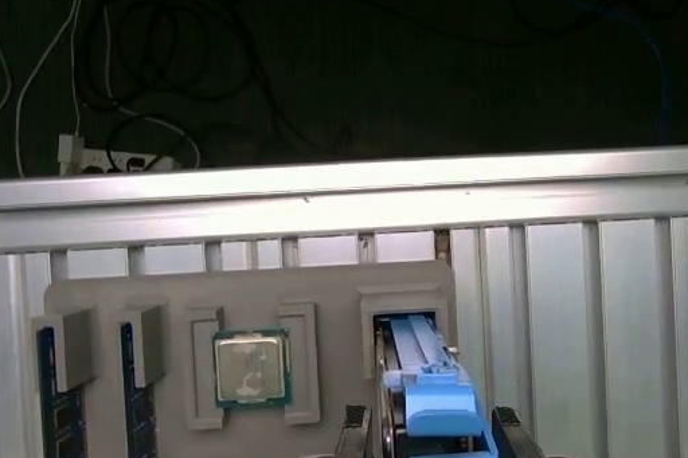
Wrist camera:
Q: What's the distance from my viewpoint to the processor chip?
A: 25.6 centimetres, roughly.
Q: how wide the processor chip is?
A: Around 3.4 centimetres, I'd say.
